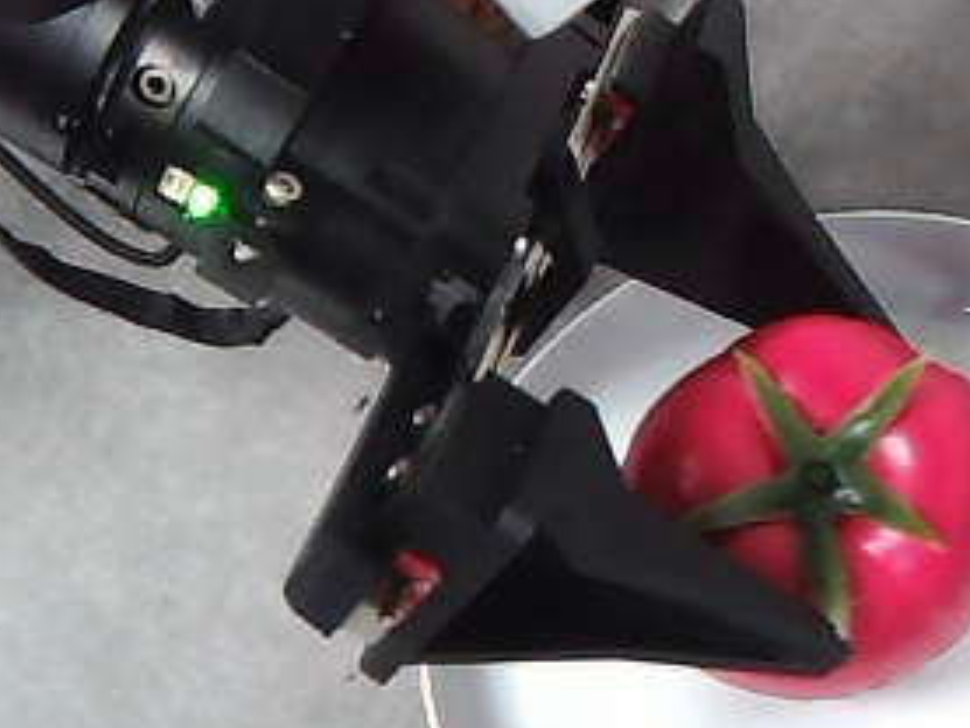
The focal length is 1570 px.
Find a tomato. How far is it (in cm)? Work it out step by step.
Pixel: (824, 453)
Edge pixels: (761, 329), (911, 665)
Size in the image = √((911 - 761)² + (665 - 329)²) = 368 px
Actual size ≈ 7.0 cm
Depth = focal length · actual size / size in the image = 1570 · 7.0 / 368 = 29.9 cm
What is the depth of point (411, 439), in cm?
25.3
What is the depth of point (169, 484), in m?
0.423
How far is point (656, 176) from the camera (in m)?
0.304
